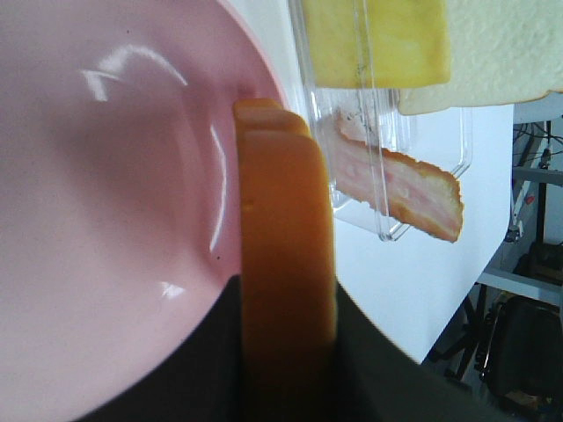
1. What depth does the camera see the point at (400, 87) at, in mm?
221 mm
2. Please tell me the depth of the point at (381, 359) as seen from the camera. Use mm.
77 mm
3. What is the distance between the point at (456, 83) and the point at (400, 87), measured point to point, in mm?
106 mm
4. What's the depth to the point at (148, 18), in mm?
171 mm
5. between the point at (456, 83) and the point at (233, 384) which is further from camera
the point at (456, 83)
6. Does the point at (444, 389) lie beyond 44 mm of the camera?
yes
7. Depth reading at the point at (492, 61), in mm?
289 mm
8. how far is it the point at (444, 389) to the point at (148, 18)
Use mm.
163 mm
